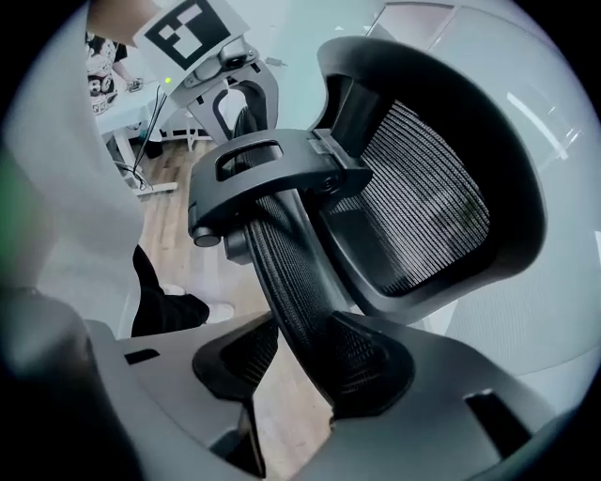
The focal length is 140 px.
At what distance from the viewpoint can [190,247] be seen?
749 mm

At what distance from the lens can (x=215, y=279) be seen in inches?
28.93

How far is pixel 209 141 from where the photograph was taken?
48.15 inches

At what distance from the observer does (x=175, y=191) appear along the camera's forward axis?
33.69 inches

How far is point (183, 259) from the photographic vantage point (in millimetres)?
705

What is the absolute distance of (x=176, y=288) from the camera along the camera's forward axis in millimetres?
617
